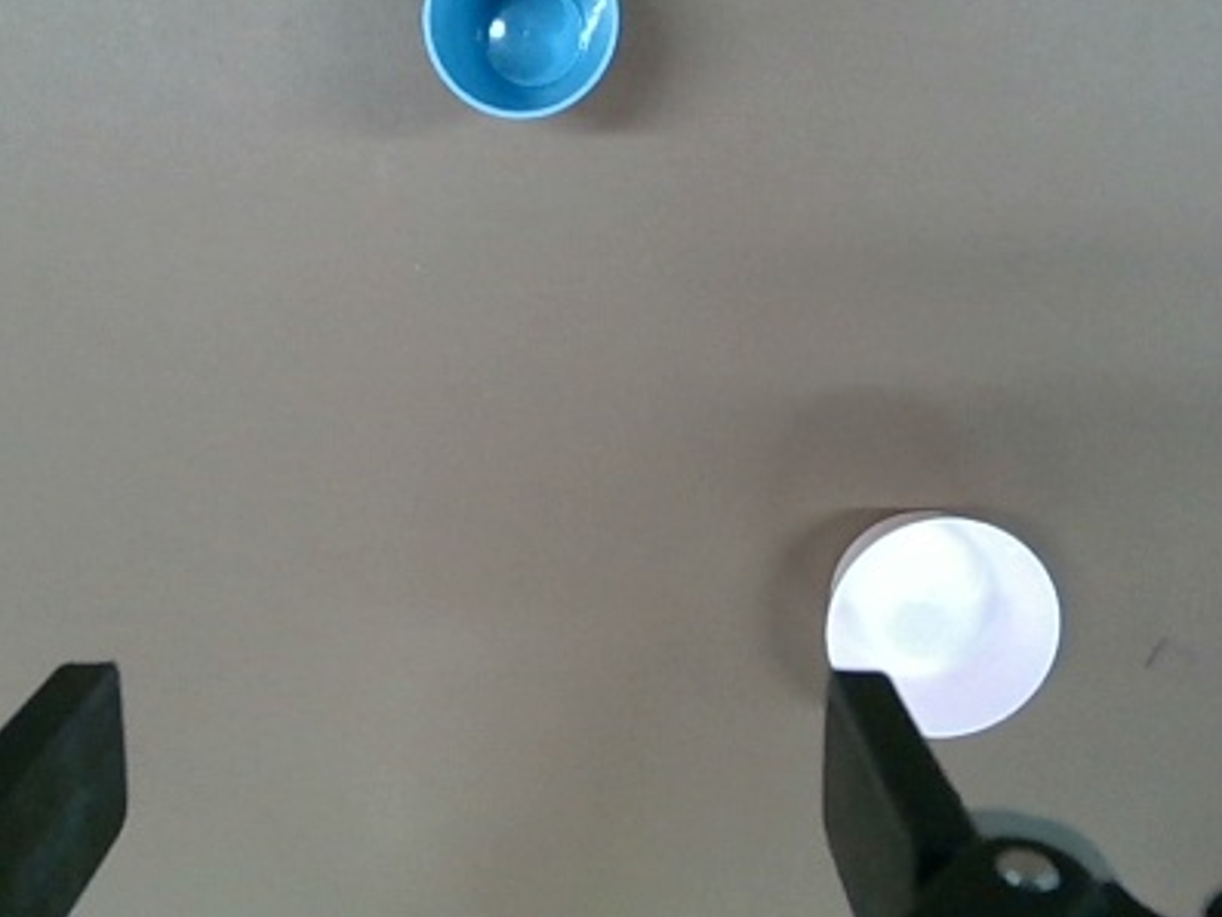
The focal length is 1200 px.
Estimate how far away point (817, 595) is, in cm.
64.9
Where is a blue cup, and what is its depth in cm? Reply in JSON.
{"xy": [521, 7], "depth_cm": 60.0}
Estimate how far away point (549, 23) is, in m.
0.599
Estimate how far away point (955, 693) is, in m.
0.647
